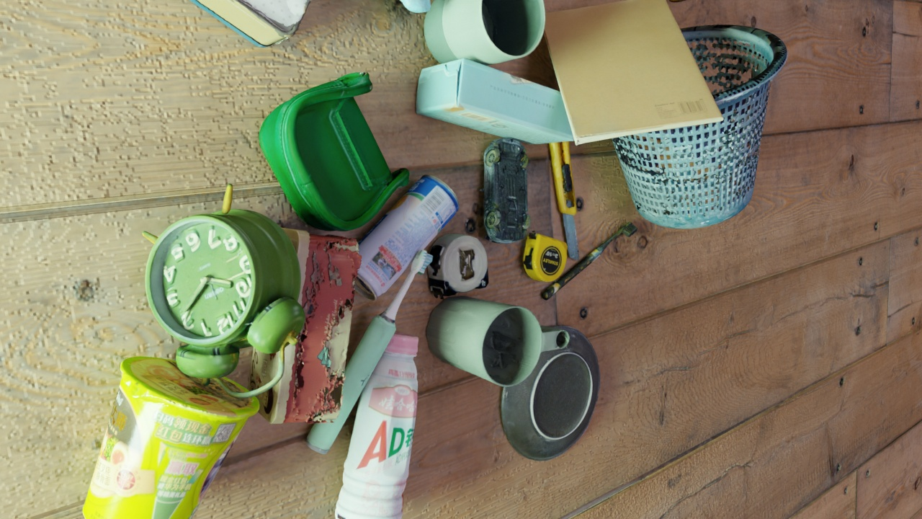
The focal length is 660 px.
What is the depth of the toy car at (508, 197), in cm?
75.7
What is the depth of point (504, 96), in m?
0.692
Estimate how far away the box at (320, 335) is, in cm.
60.1
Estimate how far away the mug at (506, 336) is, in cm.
72.6
